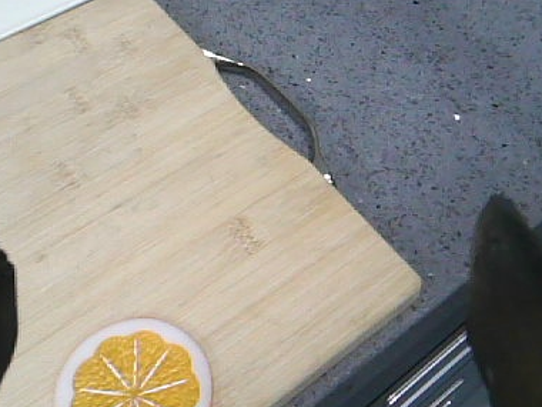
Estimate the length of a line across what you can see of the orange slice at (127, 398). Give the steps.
Real size ≈ 5.7 cm
Edge pixels: (56, 398), (210, 398)
Size in the image = 210 - 56 = 154 px
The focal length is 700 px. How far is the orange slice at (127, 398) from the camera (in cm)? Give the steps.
Depth = focal length * real size / size in the image = 700 * 5.7 / 154 = 25.9 cm
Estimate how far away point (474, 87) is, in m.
0.38
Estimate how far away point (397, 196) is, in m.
0.34
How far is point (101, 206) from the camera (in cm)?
31.6
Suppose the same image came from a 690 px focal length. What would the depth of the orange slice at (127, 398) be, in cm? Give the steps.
Depth = focal length * real size / size in the image = 690 * 5.7 / 154 = 25.5 cm
